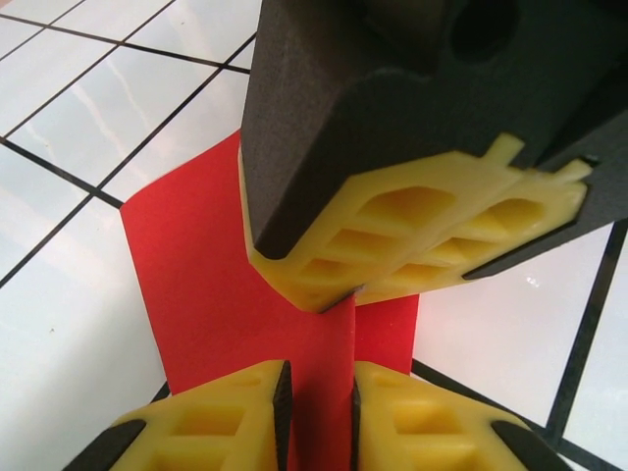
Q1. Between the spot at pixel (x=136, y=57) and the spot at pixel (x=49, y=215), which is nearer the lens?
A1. spot at pixel (x=49, y=215)

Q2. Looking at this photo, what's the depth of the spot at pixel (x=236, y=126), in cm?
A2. 19.0

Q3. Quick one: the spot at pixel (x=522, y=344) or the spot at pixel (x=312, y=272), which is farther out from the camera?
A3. spot at pixel (x=522, y=344)

